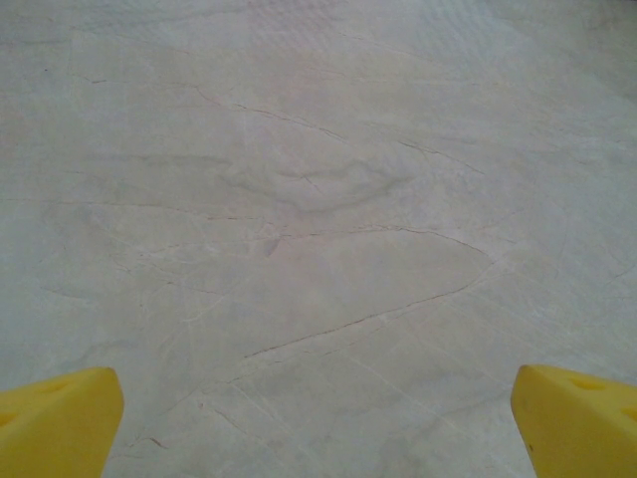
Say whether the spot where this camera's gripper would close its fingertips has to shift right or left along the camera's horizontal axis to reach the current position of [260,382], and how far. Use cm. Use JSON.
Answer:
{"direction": "left", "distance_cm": 2.0}

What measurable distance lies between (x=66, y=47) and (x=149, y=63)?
6.7cm

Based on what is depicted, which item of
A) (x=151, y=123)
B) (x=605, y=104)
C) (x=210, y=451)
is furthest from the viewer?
(x=605, y=104)

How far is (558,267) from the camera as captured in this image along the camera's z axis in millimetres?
178

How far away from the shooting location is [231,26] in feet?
0.996

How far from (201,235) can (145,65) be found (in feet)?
0.519

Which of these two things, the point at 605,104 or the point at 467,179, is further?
the point at 605,104

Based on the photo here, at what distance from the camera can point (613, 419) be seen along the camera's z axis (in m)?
0.066

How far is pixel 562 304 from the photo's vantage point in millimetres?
167

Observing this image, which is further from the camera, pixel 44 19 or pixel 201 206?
pixel 44 19

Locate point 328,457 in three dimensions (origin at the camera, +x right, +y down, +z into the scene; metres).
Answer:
(0.005, 0.073, 0.130)

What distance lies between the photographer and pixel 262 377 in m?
0.145

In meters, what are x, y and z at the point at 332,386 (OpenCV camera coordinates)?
(0.007, 0.054, 0.144)

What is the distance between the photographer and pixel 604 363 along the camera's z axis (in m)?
0.152

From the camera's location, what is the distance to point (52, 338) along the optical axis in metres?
0.152

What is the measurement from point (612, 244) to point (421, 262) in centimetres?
9.6

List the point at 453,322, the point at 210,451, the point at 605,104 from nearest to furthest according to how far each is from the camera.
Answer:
the point at 210,451 → the point at 453,322 → the point at 605,104

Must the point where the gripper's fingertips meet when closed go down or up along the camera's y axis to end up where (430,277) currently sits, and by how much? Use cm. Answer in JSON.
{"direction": "up", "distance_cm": 1.9}

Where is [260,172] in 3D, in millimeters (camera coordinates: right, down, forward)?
(-28, -36, 208)

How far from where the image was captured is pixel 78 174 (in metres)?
0.204

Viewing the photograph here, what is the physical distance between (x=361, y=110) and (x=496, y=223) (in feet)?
0.353

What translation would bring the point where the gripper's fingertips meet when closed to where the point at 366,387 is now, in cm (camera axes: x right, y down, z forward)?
(1.9, 1.9, 5.1)

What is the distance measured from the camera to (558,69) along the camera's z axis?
0.909ft

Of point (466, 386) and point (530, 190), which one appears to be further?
point (530, 190)

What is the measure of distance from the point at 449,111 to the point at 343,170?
89 mm

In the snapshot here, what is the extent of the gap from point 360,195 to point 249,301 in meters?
0.080

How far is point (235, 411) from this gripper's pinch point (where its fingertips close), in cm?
5.9
